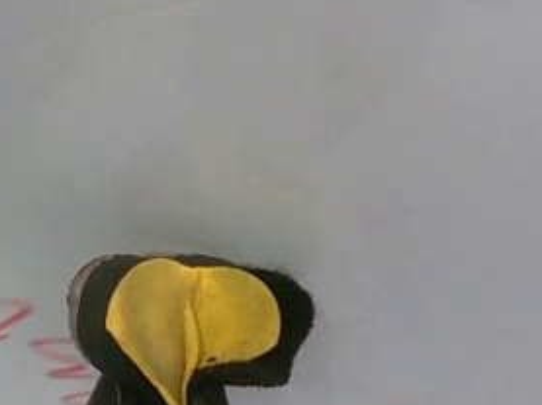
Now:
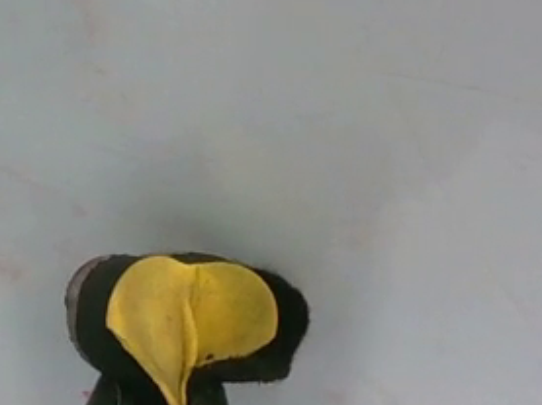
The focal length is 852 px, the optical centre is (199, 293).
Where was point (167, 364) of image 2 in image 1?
moved
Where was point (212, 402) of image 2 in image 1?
on the gripper
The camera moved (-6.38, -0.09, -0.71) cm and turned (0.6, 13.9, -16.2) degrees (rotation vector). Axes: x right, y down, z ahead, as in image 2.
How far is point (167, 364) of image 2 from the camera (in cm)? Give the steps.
Match in image 1: it moved, so can't triangulate
Depth by eye: about 12.5 cm
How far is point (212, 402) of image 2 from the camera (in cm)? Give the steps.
Match in image 1: it moves with the camera, so can't triangulate
Depth by eye: about 12.7 cm
